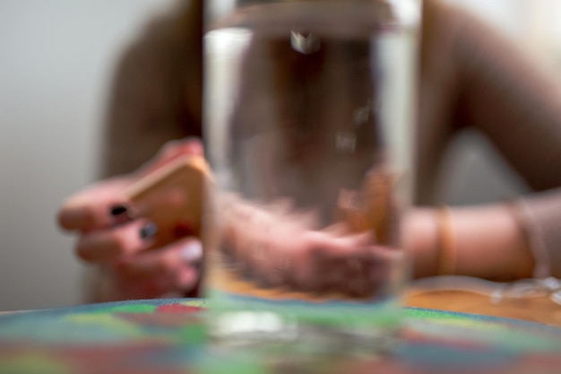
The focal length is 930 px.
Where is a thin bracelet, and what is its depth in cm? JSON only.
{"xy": [445, 242], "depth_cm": 77.9}
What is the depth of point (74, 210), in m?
0.617
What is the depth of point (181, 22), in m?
1.012
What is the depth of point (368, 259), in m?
0.442
